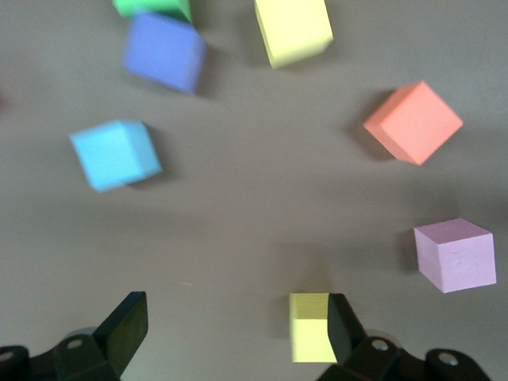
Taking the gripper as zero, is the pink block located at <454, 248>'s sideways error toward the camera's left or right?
right
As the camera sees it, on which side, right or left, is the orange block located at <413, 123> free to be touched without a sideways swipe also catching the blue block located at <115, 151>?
right
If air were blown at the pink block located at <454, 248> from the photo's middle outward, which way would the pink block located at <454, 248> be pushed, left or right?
right
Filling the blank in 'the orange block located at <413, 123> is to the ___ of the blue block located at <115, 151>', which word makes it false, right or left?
left
